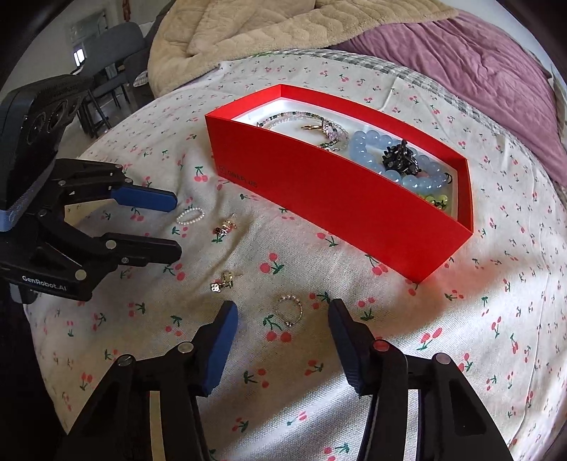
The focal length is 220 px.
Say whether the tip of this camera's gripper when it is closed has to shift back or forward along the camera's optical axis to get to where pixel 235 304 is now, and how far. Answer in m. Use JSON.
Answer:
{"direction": "back", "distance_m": 0.018}

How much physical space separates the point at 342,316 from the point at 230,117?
157 mm

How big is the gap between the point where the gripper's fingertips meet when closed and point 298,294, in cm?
1.5

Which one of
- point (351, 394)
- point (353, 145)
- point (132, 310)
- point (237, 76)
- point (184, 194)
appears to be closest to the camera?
point (351, 394)

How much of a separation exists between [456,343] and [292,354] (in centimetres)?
10.1

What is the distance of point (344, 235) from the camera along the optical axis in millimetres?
133

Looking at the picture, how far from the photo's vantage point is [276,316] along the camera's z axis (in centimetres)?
11.7

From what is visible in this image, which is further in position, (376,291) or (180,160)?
(180,160)

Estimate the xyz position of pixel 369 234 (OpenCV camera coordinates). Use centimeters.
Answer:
(4.9, -0.9, 12.0)

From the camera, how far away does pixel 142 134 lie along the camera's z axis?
242 millimetres

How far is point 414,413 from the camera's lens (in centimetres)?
7.8

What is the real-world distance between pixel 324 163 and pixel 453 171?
0.371ft

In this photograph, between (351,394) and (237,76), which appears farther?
(237,76)

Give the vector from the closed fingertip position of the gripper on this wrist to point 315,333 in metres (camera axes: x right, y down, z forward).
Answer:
(0.015, 0.008, -0.020)

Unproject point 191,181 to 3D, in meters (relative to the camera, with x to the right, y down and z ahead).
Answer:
(-0.077, -0.057, 0.163)

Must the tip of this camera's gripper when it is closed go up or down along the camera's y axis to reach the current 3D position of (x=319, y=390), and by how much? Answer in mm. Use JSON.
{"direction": "down", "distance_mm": 27}

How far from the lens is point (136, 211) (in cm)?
15.5

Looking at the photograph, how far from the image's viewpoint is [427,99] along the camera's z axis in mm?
223

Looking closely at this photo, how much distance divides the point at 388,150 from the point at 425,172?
0.030 metres

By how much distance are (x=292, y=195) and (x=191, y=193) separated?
0.084 meters

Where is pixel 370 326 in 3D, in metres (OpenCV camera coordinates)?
(0.046, 0.041, 0.106)

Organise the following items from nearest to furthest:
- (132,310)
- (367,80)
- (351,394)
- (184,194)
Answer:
1. (351,394)
2. (132,310)
3. (184,194)
4. (367,80)

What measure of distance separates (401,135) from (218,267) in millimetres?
169

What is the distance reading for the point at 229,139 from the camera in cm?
13.2

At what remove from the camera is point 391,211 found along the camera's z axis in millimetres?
99

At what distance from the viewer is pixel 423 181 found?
10.5 centimetres

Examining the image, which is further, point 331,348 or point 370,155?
point 370,155
